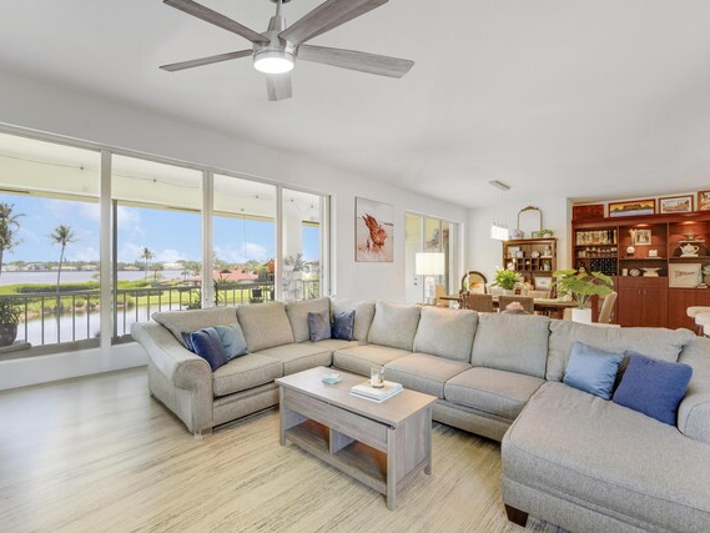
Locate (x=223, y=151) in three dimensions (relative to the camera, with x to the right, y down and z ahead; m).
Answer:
(-1.69, -1.48, 4.40)

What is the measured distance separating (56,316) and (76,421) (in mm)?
1766

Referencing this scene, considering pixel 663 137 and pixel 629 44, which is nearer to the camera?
pixel 629 44

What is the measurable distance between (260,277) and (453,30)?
3737 millimetres

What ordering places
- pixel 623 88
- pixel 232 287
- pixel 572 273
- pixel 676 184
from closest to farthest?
pixel 623 88
pixel 572 273
pixel 232 287
pixel 676 184

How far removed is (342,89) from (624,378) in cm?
309

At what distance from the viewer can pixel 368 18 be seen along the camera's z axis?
2.26 meters

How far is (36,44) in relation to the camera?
101 inches

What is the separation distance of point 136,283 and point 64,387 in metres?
1.36

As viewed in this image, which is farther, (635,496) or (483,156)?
(483,156)

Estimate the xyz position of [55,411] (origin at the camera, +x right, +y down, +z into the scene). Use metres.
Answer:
(-2.48, 1.20, 2.80)

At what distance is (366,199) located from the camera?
6.41 metres

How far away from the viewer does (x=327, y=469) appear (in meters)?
2.17

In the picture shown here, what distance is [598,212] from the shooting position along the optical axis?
828 cm

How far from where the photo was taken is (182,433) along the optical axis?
2.55 m

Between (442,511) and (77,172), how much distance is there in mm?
4595

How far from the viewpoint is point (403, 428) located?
76.3 inches

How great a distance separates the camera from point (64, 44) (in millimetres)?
2561

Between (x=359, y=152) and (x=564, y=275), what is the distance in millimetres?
3101

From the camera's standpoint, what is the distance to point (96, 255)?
368cm

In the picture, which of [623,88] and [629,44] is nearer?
[629,44]

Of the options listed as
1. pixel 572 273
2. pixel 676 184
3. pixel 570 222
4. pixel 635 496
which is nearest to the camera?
pixel 635 496

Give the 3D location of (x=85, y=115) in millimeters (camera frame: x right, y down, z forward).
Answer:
(-2705, -1513, 3391)
